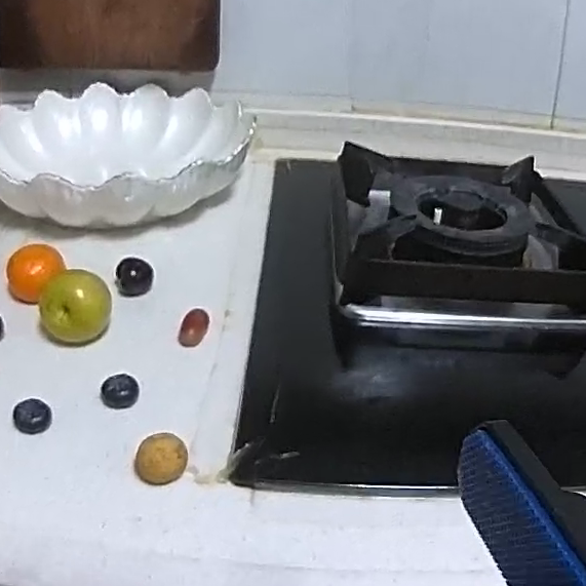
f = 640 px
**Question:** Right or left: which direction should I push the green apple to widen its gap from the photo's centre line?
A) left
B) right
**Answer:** A

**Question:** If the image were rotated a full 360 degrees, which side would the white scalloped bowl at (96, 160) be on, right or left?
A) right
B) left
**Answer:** B

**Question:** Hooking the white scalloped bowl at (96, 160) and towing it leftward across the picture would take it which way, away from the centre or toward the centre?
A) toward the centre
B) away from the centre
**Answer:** B

